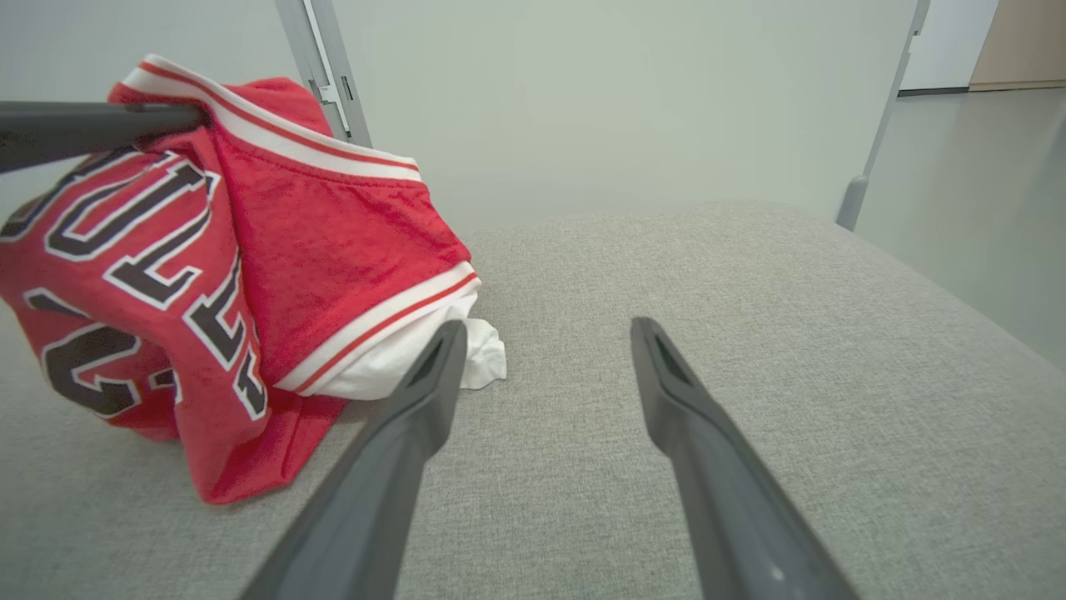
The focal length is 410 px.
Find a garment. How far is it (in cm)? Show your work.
Pixel: (235, 265)
Edge pixels: (112, 423), (339, 141)
Size in pixels = sqrt((339 - 112)**2 + (423 - 141)**2) = 362 px
Real size ~ 17.1 cm
Distance from the camera = focal length * real size / size in pixels = 410 * 17.1 / 362 = 19.4 cm
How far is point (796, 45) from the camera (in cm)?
67.3
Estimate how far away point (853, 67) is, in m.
0.703
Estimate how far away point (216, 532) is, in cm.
18.4
